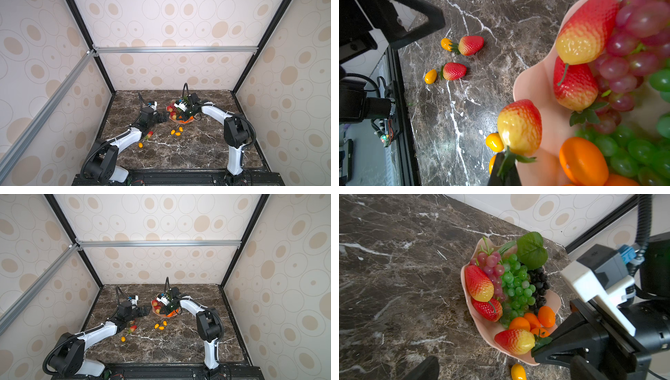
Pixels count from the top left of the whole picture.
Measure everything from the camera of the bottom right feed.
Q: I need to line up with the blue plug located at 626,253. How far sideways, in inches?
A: 4.6 inches to the right, roughly.
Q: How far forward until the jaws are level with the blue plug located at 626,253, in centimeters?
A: Roughly 6.3 centimeters ahead of the tips.
